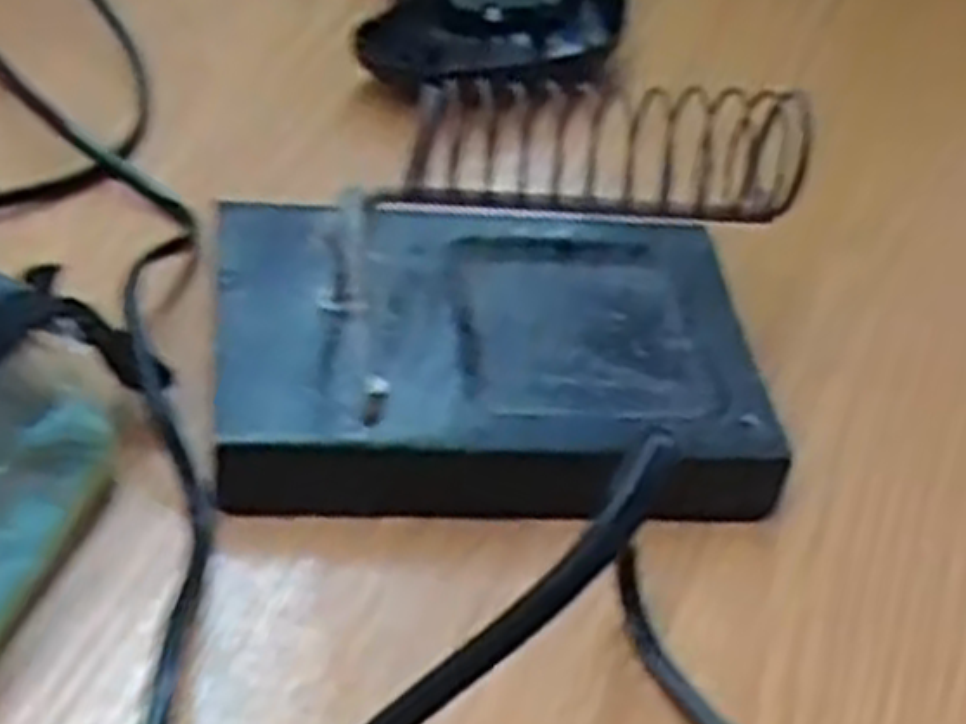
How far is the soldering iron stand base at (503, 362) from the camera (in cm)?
32.6
